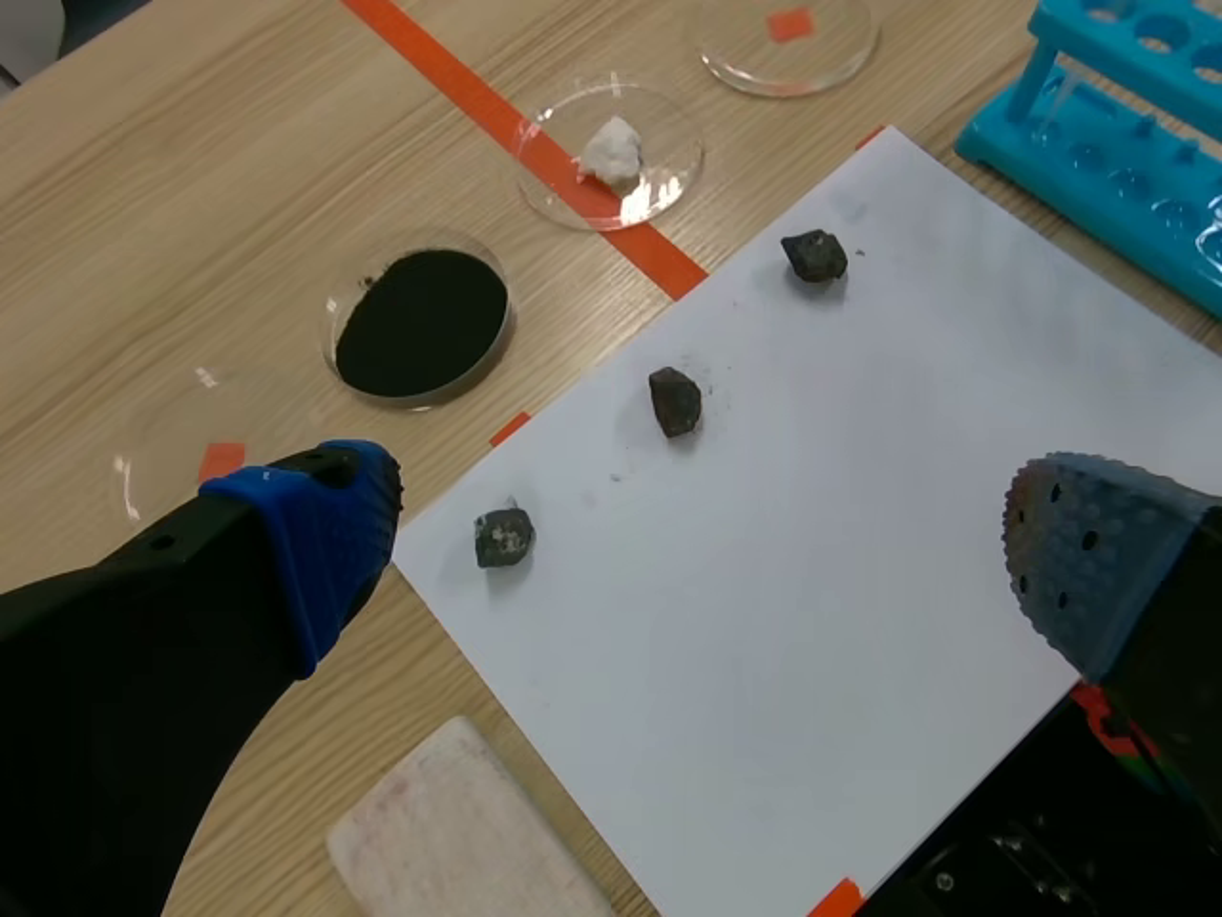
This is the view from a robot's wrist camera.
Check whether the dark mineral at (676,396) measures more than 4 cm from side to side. nope
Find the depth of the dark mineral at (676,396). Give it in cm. 29.5 cm
